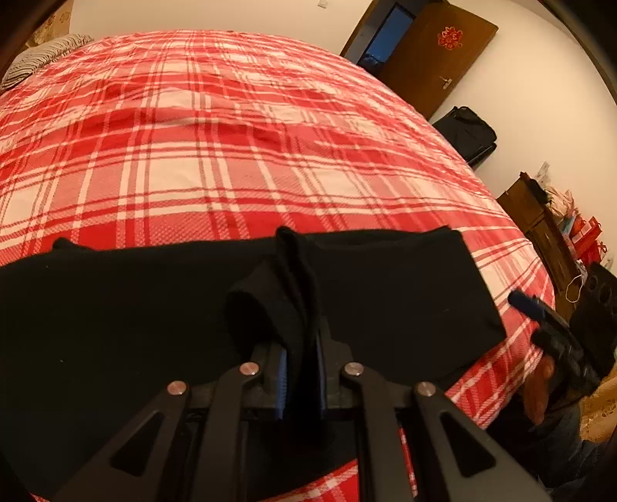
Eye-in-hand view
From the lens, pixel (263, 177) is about 20.1cm away.
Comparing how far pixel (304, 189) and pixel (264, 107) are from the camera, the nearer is pixel (304, 189).
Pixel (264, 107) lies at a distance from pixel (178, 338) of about 32.1cm.
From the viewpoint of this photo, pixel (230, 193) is 17.5cm away.
